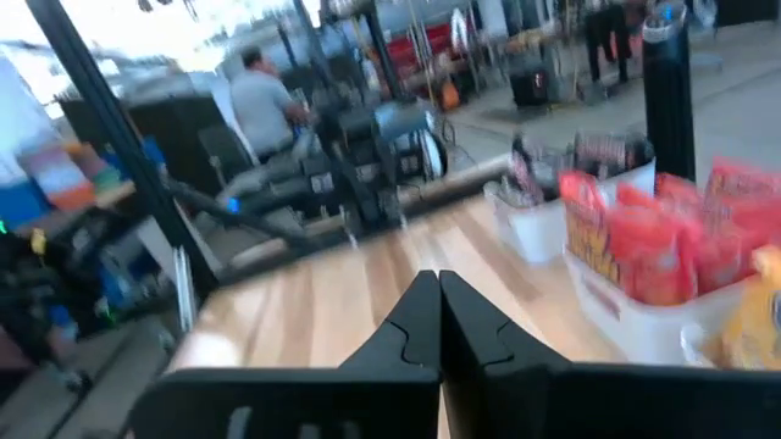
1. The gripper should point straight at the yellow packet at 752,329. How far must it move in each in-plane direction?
19.5 centimetres right and 8.1 centimetres down.
